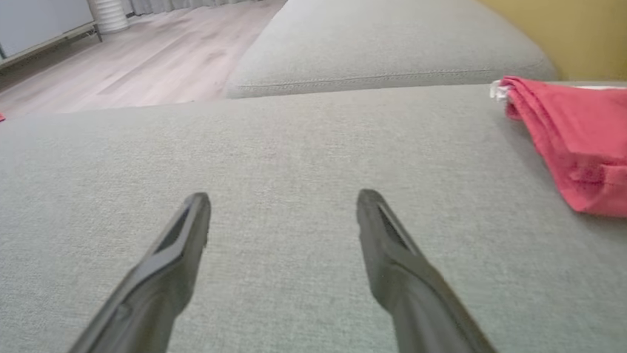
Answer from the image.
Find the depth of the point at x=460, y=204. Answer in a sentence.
I'd say 246 mm.
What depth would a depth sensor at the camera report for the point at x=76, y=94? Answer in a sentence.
I'd say 1755 mm.
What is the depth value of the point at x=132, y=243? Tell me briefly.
Maybe 237 mm.
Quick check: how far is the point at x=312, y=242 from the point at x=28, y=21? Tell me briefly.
Just about 2761 mm.
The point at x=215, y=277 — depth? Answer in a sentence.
It's 212 mm away.
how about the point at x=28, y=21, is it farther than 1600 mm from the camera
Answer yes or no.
Yes
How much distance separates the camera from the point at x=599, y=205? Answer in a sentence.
It's about 215 mm away.
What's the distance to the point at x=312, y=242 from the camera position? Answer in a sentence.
That's 228 mm.
